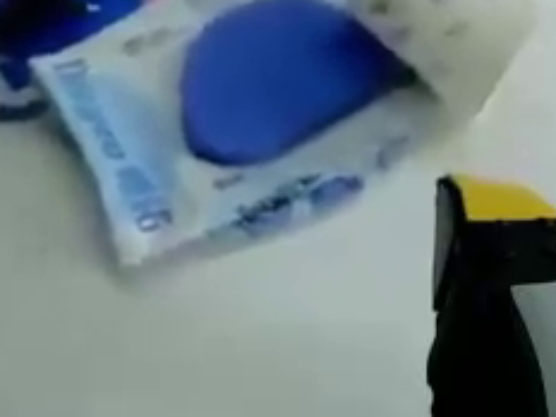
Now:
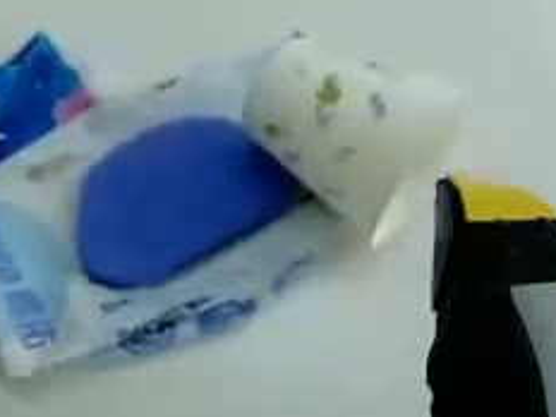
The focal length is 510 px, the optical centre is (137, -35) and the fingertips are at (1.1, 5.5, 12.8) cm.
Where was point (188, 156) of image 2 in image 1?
[286, 34]
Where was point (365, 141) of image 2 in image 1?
[477, 18]
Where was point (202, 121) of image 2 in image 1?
out of view
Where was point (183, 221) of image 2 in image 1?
[289, 97]
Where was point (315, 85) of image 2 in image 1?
out of view
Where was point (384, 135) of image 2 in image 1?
[494, 14]
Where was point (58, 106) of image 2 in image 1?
out of view
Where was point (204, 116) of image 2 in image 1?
out of view
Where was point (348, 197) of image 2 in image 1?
[455, 75]
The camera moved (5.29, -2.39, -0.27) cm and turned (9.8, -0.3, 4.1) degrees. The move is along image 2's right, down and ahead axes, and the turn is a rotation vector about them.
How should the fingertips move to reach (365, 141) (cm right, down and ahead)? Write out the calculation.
In image 1: (477, 18)
Lens distortion: too large to triangulate
Estimated depth ≈ 16.1 cm
Right of the camera ≈ 8.1 cm
Down from the camera ≈ 6.3 cm
From the fingertips = (right, down, depth) − fingertips = (8.1, 6.3, 16.1) − (1.1, 5.5, 12.8) = (7.0, 0.8, 3.3) cm
Between the fingers? no
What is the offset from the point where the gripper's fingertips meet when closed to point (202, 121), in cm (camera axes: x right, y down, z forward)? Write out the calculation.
In image 1: out of view, so can't triangulate
Estimated depth ≈ 24.5 cm
Right of the camera ≈ 3.3 cm
Down from the camera ≈ 7.8 cm
From the fingertips = (right, down, depth) − fingertips = (3.3, 7.8, 24.5) − (1.1, 5.5, 12.8) = (2.2, 2.3, 11.7) cm
Between the fingers? no
